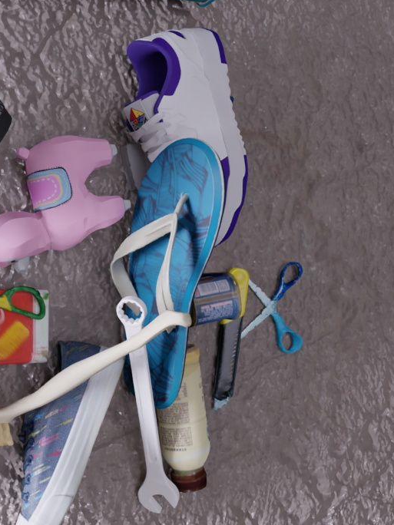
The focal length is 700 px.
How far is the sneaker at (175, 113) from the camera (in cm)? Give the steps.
Edges: (170, 30), (216, 245)
Actual size across the view: about 23.6 cm
Apparent size = sqrt((216 - 170)^2 + (245 - 30)^2) = 220 px
Depth = focal length * actual size / apparent size = 700 * 23.6 / 220 = 75.1 cm
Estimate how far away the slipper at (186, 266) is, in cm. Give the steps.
Edges: (207, 145), (156, 407)
Actual size across the view: about 27.5 cm
Apparent size = sqrt((207 - 156)^2 + (407 - 145)^2) = 267 px
Depth = focal length * actual size / apparent size = 700 * 27.5 / 267 = 72.1 cm
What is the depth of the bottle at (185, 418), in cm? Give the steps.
Edges: (187, 346), (202, 488)
Actual size across the view: about 16.2 cm
Apparent size = sqrt((202 - 187)^2 + (488 - 346)^2) = 143 px
Depth = focal length * actual size / apparent size = 700 * 16.2 / 143 = 79.3 cm
